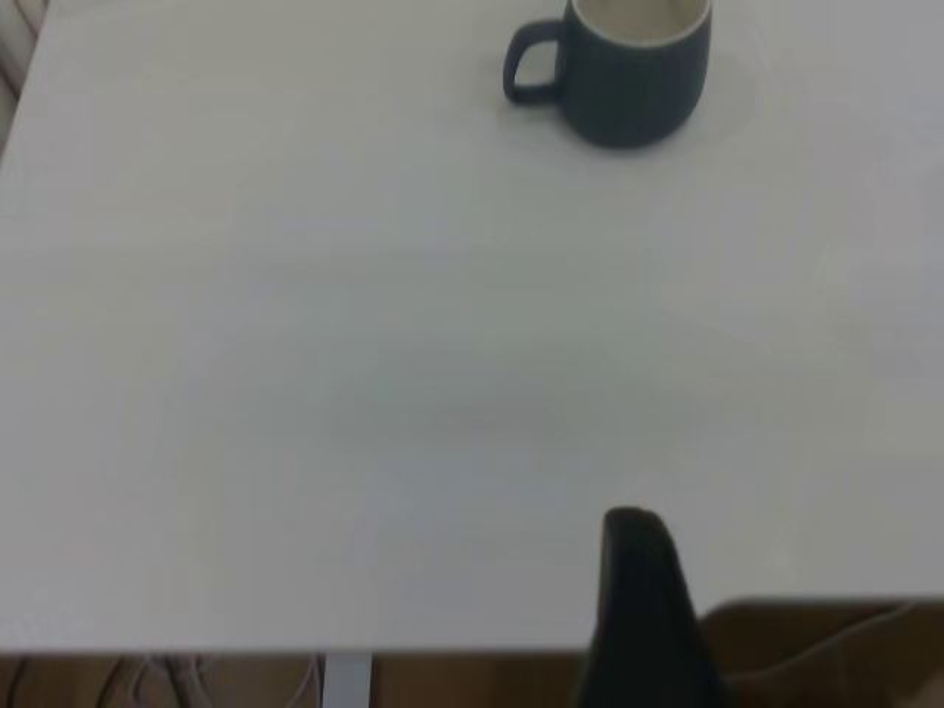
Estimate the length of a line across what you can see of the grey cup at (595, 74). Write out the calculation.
True size ≈ 12.4 cm
Edges: (503, 74), (705, 74)
Size in the image = 705 - 503 = 202 px
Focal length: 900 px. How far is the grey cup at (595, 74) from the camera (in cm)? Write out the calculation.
Distance = focal length · true size / size in the image = 900 · 12.4 / 202 = 55.2 cm
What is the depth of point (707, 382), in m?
0.513
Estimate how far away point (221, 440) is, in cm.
50.7
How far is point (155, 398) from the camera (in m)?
0.519
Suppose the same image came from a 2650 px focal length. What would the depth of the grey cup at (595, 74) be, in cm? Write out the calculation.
Distance = focal length · true size / size in the image = 2650 · 12.4 / 202 = 162.7 cm
